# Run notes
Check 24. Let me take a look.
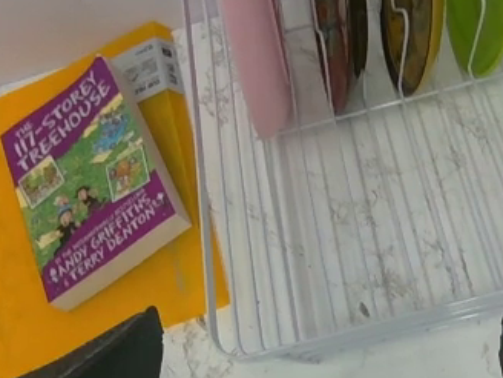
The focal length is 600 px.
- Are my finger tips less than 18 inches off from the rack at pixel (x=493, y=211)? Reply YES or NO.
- YES
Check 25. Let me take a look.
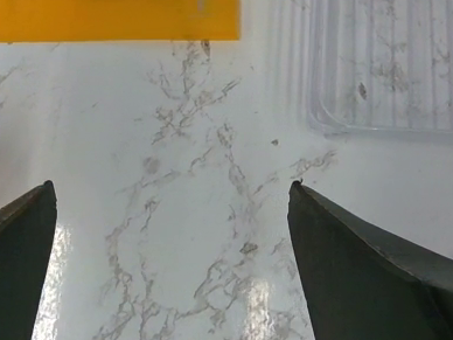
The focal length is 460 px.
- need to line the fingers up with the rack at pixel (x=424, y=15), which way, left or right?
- Right, as far as I can tell.
